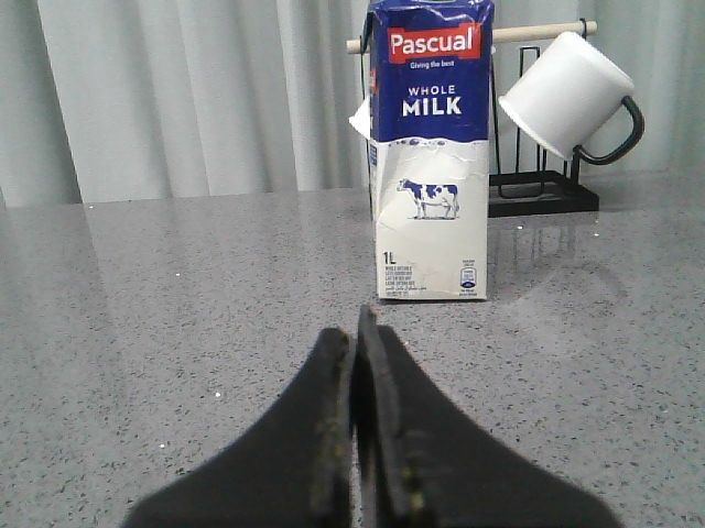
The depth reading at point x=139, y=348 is 34.5 cm.
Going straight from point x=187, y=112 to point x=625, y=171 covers 56.2 cm.
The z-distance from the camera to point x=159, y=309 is 39.8 cm.
